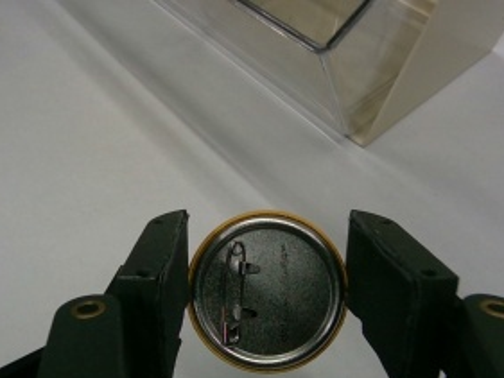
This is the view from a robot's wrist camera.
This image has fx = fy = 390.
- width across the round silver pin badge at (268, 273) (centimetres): 3.5
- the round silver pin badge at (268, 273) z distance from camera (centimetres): 8.9
